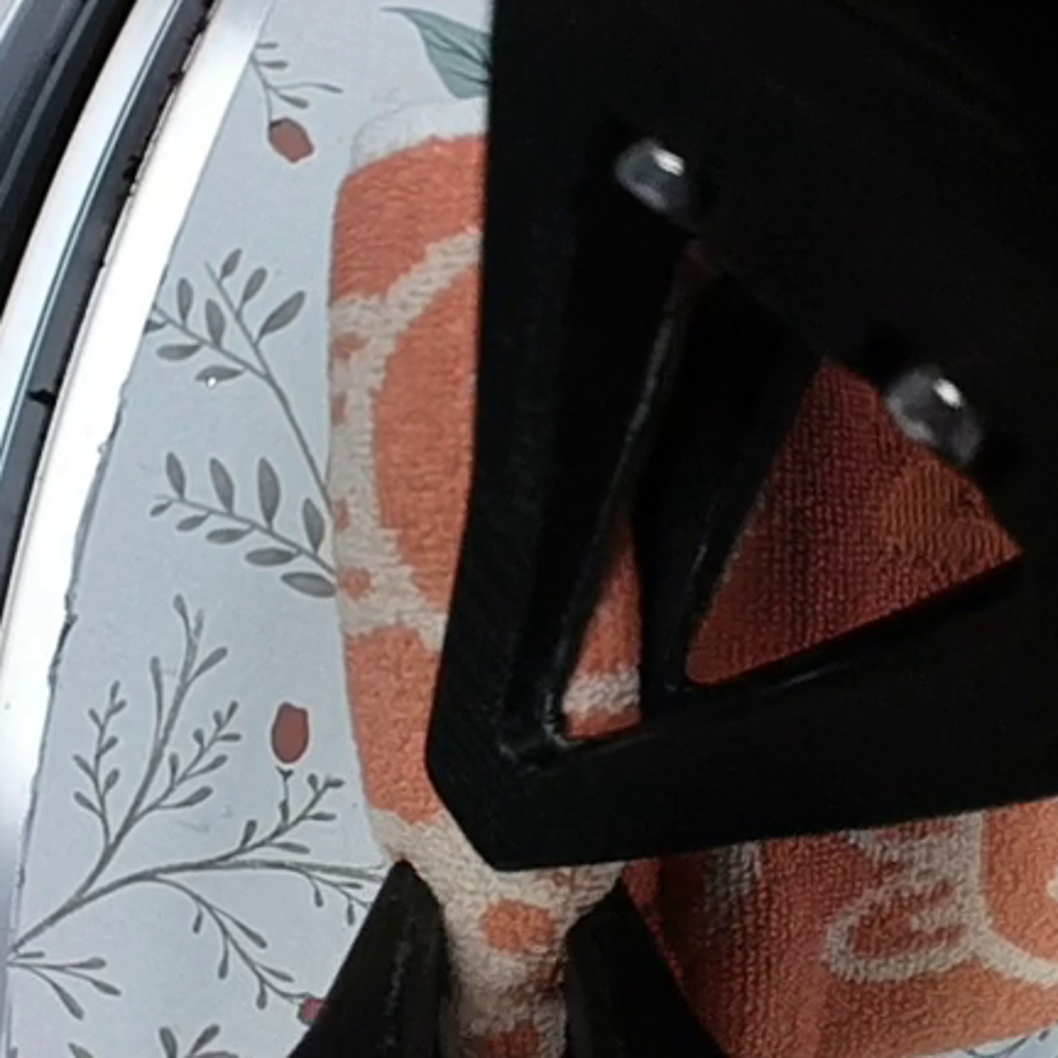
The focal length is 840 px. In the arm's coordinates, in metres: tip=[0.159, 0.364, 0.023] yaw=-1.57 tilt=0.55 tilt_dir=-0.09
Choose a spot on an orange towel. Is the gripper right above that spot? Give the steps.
Orange towel: pixel (909, 941)
Where the gripper would land: (495, 846)
Offset right in the image ≈ 0.057 m
Offset up in the image ≈ -0.015 m
Image right, in the arm's axes = (cos(yaw), sin(yaw)) = (cos(-1.57), sin(-1.57)) = (0.001, -1.000)
Image up, in the arm's axes = (-sin(yaw), cos(yaw)) = (1.000, 0.001)
Move = offset right × image right + offset up × image up = 0.057 × (0.001, -1.000) + (-0.015) × (1.000, 0.001) = (-0.015, -0.057) m
Target = tip + move = (0.159, 0.364) + (-0.015, -0.057) = (0.144, 0.307) m
Length of the move = √((-0.015)² + (-0.057)²) = 0.059 m
Lined up (within 0.02 m)? 0.059 ≥ 0.02, so no
